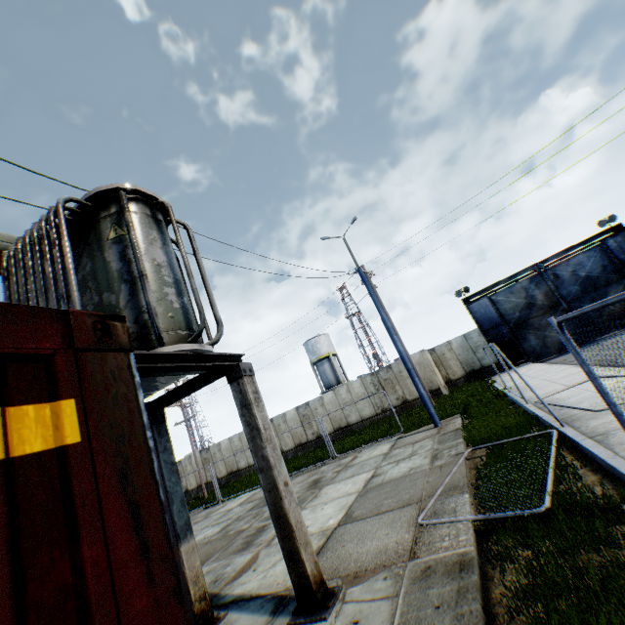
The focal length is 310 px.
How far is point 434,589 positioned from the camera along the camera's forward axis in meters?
3.56

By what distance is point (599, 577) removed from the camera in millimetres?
2824

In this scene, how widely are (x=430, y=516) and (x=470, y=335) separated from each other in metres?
21.4

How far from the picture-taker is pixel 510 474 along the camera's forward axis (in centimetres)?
582

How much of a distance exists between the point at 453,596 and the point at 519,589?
2.13 ft

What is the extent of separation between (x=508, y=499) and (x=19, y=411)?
5.84 metres

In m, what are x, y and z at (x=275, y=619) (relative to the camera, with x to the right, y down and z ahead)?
(-0.50, 4.22, 4.29)

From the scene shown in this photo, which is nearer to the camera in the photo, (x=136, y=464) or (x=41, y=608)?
(x=41, y=608)

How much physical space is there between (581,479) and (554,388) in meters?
7.34

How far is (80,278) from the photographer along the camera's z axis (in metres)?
4.75

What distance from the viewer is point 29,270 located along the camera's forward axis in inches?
170

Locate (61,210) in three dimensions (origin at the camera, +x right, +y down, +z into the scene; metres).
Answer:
(-3.39, -1.38, 4.21)

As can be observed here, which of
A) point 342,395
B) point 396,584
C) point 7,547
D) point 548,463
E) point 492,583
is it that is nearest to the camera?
point 7,547

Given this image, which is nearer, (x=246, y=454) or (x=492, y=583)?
(x=492, y=583)

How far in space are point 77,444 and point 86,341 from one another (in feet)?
1.36

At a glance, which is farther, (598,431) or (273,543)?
(273,543)

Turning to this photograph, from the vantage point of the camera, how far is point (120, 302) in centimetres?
429

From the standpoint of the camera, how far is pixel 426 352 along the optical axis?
76.2 ft

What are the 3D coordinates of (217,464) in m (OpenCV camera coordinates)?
(-8.56, 13.64, 28.08)

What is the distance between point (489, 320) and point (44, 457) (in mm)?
26800

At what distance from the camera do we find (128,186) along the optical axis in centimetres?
485

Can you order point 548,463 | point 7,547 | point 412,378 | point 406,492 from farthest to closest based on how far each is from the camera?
1. point 412,378
2. point 406,492
3. point 548,463
4. point 7,547

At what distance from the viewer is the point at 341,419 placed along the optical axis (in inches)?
945
